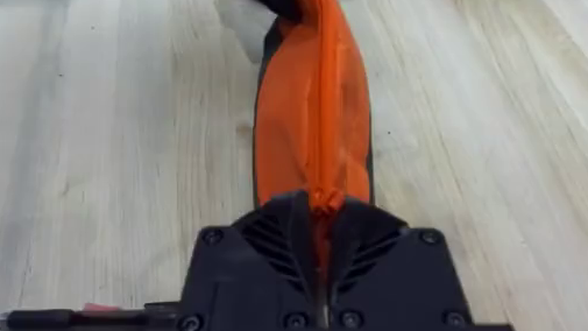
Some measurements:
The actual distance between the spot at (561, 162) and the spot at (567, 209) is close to 0.040 meters.
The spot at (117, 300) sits 0.264 meters from the camera.
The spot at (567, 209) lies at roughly 0.291 meters from the camera.
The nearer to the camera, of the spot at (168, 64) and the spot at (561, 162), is the spot at (561, 162).
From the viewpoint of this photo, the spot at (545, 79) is 0.357 meters away.
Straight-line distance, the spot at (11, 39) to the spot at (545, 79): 0.463 meters.
